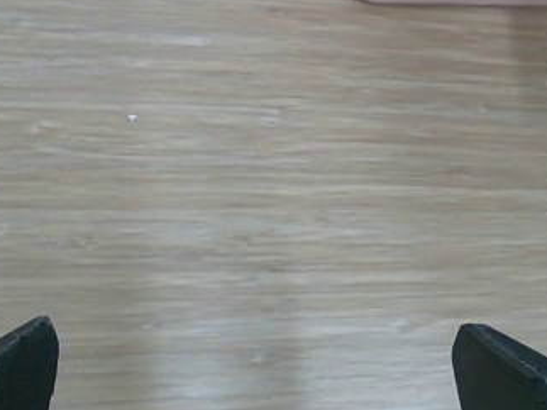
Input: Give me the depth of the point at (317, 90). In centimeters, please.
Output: around 31.6 centimeters
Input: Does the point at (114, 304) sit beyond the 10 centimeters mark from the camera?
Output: yes
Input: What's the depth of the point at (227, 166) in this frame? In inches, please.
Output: around 11.7 inches
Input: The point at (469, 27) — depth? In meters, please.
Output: around 0.343 meters
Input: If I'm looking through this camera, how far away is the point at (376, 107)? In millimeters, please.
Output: around 320 millimeters
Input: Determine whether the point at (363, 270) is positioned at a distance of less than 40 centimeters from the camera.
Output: yes
